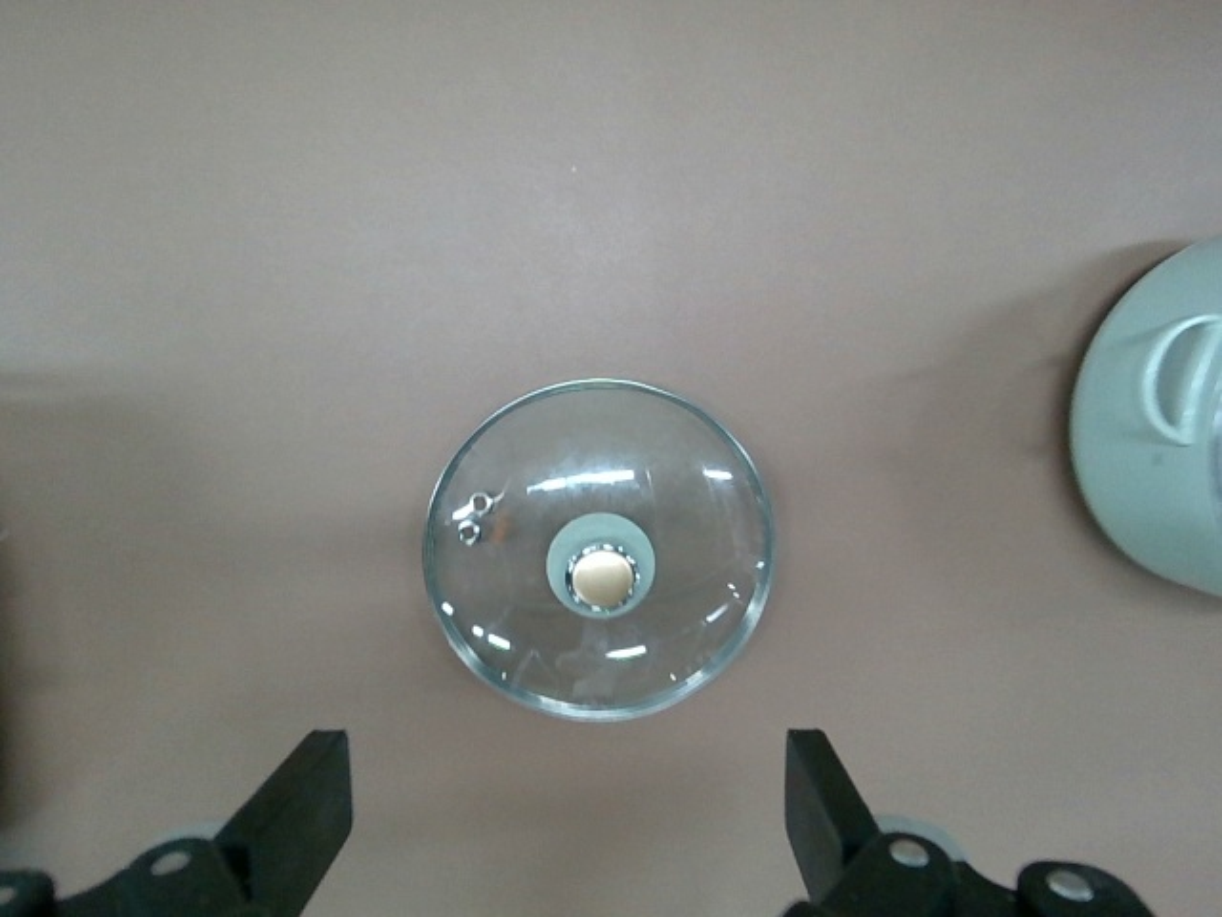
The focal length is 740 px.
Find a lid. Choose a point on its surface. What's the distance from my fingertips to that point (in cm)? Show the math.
Where the fingertips would meet: pixel (570, 746), depth ≈ 16.4 cm
Lid: pixel (600, 526), depth ≈ 45.9 cm
Forward = object depth − fingertip depth = 45.9 − 16.4 = 29.5 cm
Right of the fingertips ≈ 0.0 cm
Down from the fingertips ≈ -2.5 cm
Distance = √(forward² + right² + down²) = √(29.5² + 0.0² + (-2.5)²) = 29.6 cm
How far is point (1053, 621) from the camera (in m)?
0.537
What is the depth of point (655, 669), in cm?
52.0
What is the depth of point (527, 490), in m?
0.496
